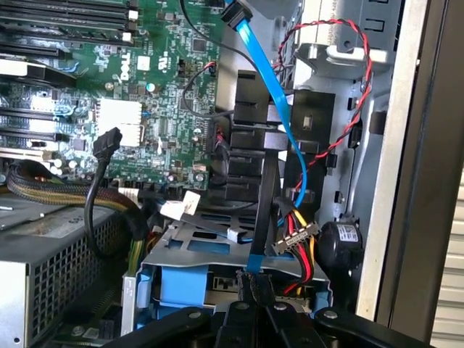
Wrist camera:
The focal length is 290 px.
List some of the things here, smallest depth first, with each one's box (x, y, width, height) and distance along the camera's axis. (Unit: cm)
black power connector: [273, 223, 46, 31], 12.9 cm
silver power supply: [0, 198, 124, 150], 17.0 cm
black round speaker: [315, 222, 48, 48], 17.7 cm
braided cable bundle: [7, 160, 142, 81], 21.6 cm
black power connector: [93, 128, 30, 34], 22.1 cm
black memory slot: [6, 26, 127, 20], 27.4 cm
black memory slot: [0, 41, 67, 18], 27.7 cm
silver heatsink: [96, 99, 47, 48], 28.0 cm
green motherboard: [0, 0, 223, 190], 28.4 cm
black memory slot: [0, 107, 54, 14], 28.6 cm
black memory slot: [0, 127, 67, 14], 28.7 cm

